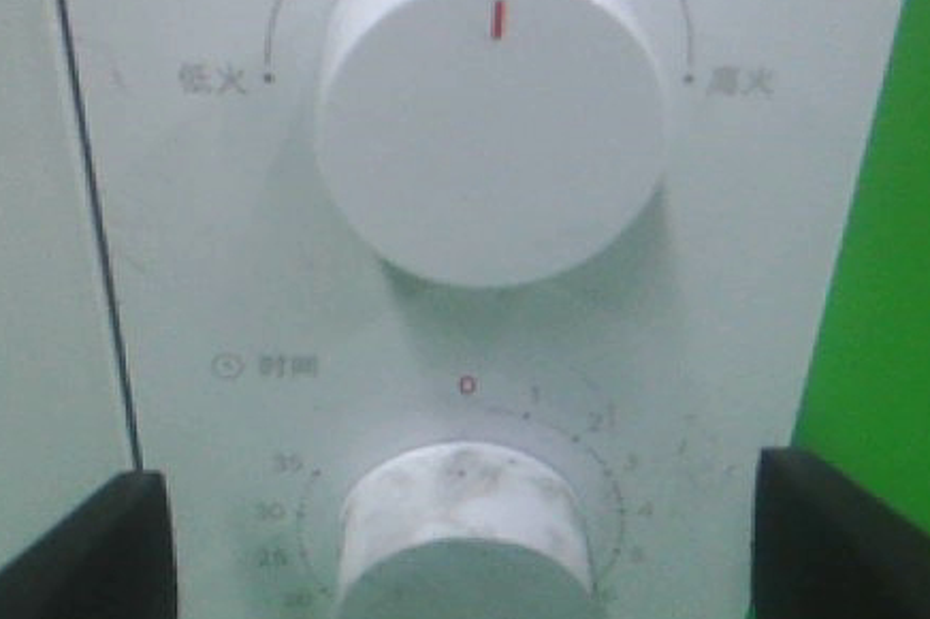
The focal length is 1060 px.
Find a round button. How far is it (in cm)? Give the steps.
Position in the image: (495, 94)
Edges: (322, 175), (642, 34)
Size in the image = √((642 − 322)² + (175 − 34)²) = 350 px
True size ≈ 3.5 cm
Distance = focal length × true size / size in the image = 1060 × 3.5 / 350 = 10.6 cm
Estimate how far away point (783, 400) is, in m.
0.149
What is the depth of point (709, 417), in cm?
15.0
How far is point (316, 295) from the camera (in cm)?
13.6
